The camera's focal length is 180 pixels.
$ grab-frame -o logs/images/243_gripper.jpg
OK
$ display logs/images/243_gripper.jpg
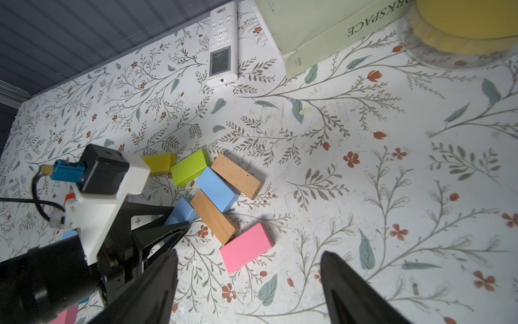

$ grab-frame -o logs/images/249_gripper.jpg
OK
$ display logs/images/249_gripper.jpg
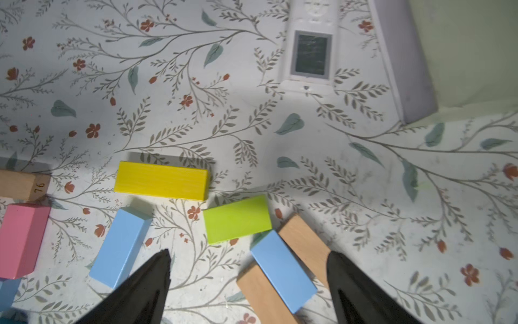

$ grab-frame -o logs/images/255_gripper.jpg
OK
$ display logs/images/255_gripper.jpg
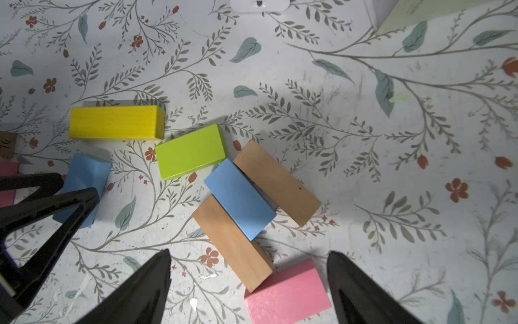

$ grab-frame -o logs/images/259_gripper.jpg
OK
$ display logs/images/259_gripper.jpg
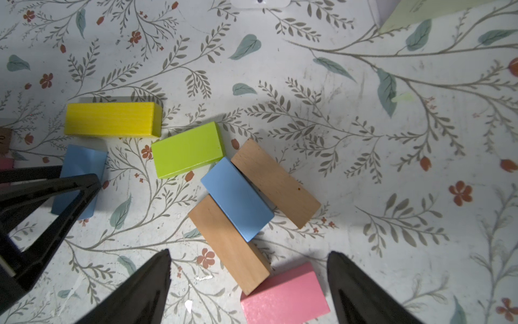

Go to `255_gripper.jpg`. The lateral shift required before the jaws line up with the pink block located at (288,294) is 3 cm right.
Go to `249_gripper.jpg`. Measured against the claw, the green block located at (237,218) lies left.
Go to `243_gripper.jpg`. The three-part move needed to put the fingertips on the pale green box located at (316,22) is 8 cm right, 13 cm up and 22 cm forward.
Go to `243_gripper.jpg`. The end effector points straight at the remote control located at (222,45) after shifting 5 cm left and 11 cm up.
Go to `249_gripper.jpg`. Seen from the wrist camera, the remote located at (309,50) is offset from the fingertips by 6 cm right.
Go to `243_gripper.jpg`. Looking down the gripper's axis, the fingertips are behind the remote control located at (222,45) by 30 cm.
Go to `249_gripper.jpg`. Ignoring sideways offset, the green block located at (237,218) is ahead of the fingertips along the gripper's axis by 7 cm.
